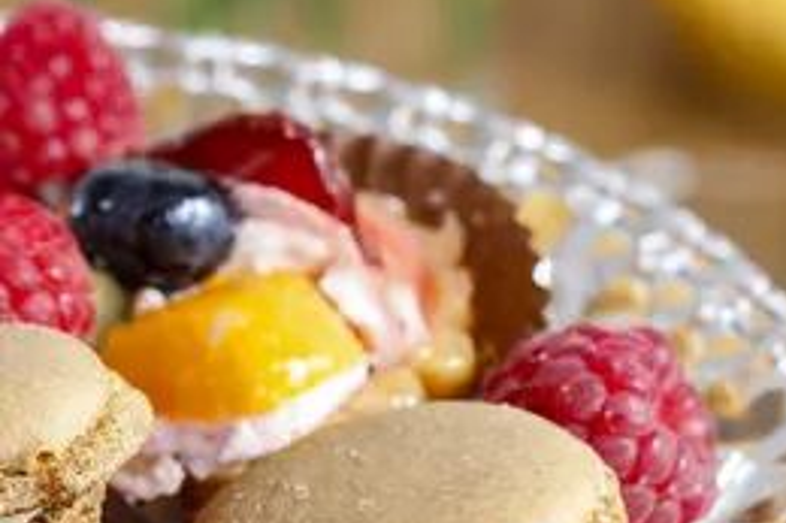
viewer distance to the orange fruit piece at 234,349: 0.43 m.
the blueberry at 152,225 camera distance: 0.44 m.
Euclidean the orange fruit piece at 234,349–the spot at 702,340: 0.05 m.
